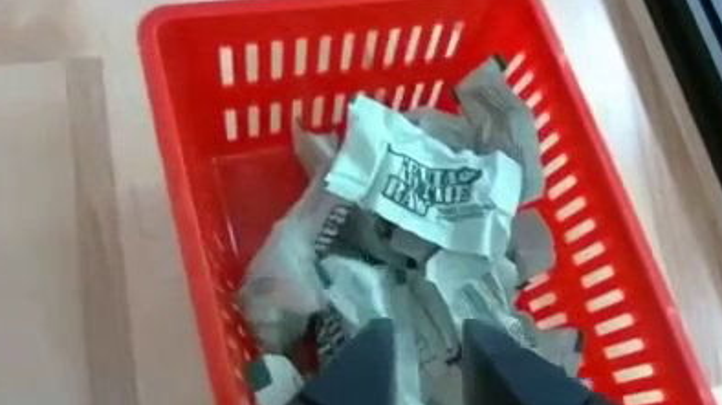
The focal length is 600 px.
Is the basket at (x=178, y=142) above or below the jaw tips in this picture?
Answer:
Above.
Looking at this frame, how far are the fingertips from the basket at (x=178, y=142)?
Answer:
78 millimeters.
